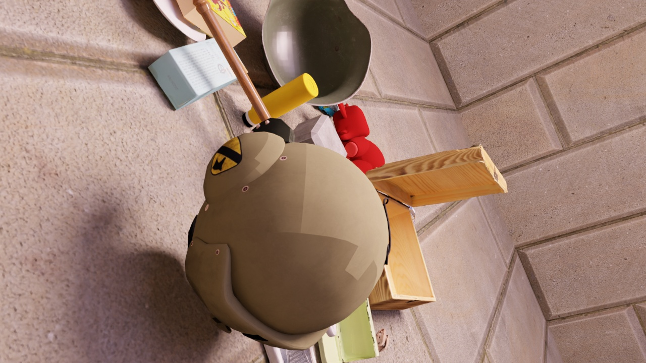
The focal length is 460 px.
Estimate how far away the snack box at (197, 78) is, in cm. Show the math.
Edge pixels: (159, 86), (223, 54)
Physical size ~ 11.5 cm
Size in pixels = sqrt((223 - 159)**2 + (86 - 54)**2) = 72 px
Depth = focal length * physical size / size in pixels = 460 * 11.5 / 72 = 73.5 cm
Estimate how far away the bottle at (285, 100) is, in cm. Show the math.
Edge pixels: (244, 122), (315, 82)
Physical size ~ 14.3 cm
Size in pixels = sqrt((315 - 244)**2 + (122 - 82)**2) = 81 px
Depth = focal length * physical size / size in pixels = 460 * 14.3 / 81 = 81.2 cm
